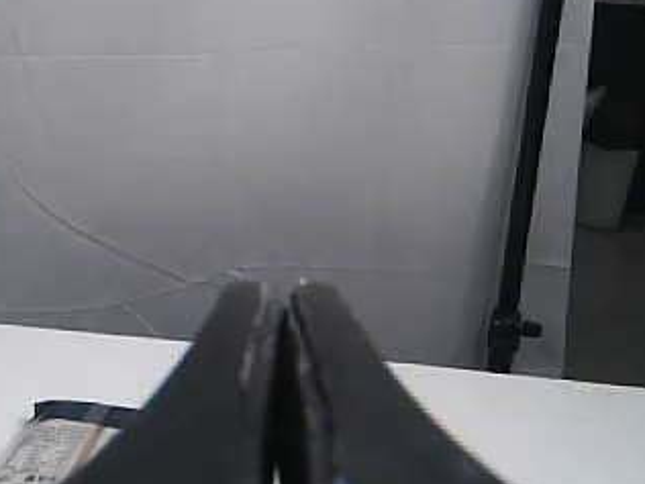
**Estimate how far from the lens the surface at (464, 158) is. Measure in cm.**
94.9 centimeters

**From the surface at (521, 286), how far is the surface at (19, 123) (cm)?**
49.7 centimeters

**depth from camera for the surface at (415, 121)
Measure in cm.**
93.5 centimeters

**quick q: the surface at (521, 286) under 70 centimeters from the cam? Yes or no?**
No

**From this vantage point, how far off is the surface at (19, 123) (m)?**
0.922 meters

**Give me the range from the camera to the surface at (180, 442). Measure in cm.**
8.1 centimeters

